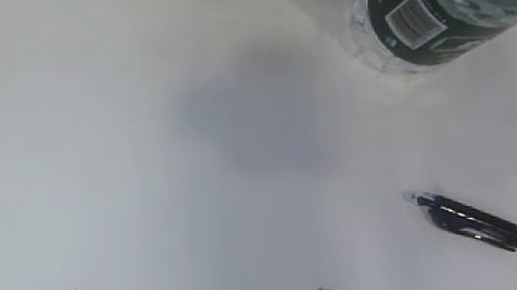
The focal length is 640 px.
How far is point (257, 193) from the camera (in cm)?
33.2
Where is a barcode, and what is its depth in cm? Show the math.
Pixel: (412, 22)
Endpoints: (399, 6), (428, 39)
Size in pixels = sqrt((428 - 399)^2 + (39 - 6)^2) = 44 px
Physical size ≈ 2.0 cm
Depth = focal length * physical size / size in pixels = 640 * 2.0 / 44 = 29.1 cm
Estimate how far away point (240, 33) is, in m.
0.34
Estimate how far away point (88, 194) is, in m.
0.32
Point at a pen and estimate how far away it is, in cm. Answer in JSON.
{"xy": [455, 217], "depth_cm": 33.7}
